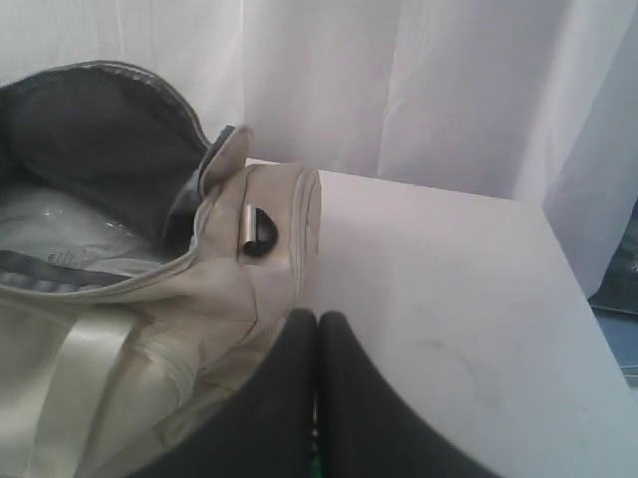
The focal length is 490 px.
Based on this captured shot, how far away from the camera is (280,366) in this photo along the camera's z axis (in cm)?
8.8

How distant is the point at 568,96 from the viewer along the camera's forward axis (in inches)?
29.00

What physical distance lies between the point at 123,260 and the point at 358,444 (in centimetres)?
42.5

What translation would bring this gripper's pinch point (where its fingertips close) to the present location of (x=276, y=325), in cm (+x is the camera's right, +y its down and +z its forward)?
(-3.3, 5.6, 28.4)

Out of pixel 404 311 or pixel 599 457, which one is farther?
pixel 404 311

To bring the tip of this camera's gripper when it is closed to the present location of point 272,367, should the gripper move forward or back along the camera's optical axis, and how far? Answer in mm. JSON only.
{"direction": "back", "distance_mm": 32}

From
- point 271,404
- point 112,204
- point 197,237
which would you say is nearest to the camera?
point 271,404

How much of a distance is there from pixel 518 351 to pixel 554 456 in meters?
0.116

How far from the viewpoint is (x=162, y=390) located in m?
0.307

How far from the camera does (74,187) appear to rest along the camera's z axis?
520 mm

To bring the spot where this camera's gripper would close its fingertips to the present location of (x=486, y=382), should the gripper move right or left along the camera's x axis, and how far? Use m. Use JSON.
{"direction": "right", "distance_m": 0.160}

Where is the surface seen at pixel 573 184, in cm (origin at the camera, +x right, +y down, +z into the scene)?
(41.1, -5.3, 79.7)

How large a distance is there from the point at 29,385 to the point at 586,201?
79.7cm

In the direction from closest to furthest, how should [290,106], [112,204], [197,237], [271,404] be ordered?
[271,404], [197,237], [112,204], [290,106]

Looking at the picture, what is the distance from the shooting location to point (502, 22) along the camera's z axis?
0.719 m

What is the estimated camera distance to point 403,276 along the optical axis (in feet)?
1.955

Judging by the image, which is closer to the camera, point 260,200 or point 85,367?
point 85,367

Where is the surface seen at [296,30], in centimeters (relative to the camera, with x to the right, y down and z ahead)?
(-3.3, -29.2, 76.9)

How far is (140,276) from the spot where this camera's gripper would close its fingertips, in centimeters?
23.8

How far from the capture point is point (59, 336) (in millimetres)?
348

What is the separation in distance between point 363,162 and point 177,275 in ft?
1.912

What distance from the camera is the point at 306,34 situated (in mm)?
770

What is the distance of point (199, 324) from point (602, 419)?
36.9 centimetres

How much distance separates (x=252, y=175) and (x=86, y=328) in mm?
200

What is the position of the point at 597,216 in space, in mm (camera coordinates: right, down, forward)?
(457, -2, 811)

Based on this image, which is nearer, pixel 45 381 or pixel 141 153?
pixel 45 381

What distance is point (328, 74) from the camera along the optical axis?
31.38 inches
